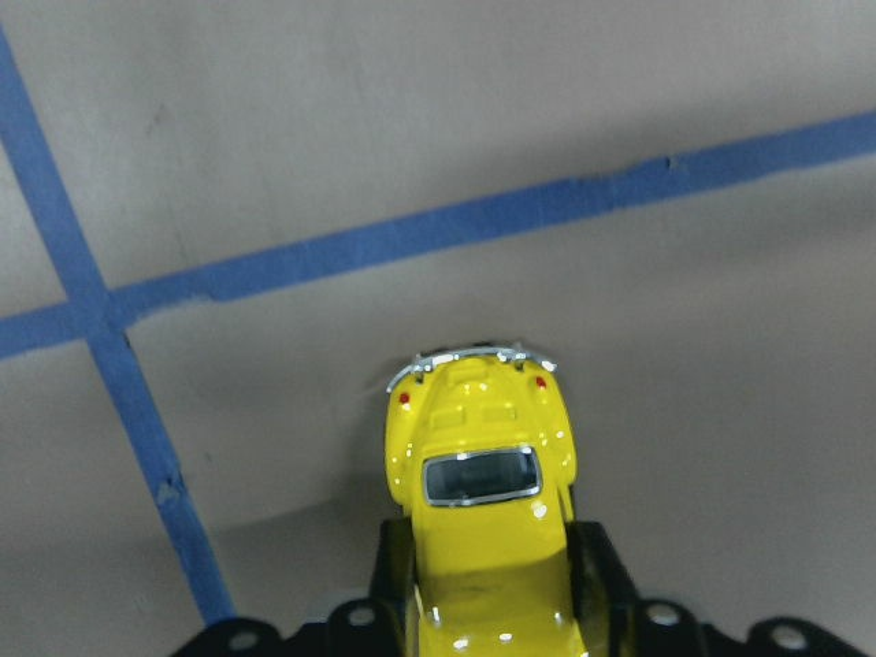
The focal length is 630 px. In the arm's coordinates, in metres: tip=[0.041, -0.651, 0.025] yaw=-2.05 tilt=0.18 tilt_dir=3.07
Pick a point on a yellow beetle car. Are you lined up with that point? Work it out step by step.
Yellow beetle car: pixel (482, 464)
Spot straight below the gripper: (490, 558)
Offset right in the picture ≈ -0.003 m
Offset up in the picture ≈ 0.028 m
Picture right, in the arm's axes = (cos(yaw), sin(yaw)) = (cos(-2.05), sin(-2.05)) = (-0.461, -0.887)
Picture up, in the arm's axes = (-sin(yaw), cos(yaw)) = (0.887, -0.461)
Move = offset right * picture right + offset up * picture up = -0.003 * (-0.461, -0.887) + 0.028 * (0.887, -0.461) = (0.026, -0.010) m
Goal = tip + move = (0.041, -0.651) + (0.026, -0.010) = (0.067, -0.661) m
Length of the move = sqrt(0.026^2 + (-0.010)^2) = 0.028 m
Lined up (within 0.02 m)? 0.028 >= 0.02, so no
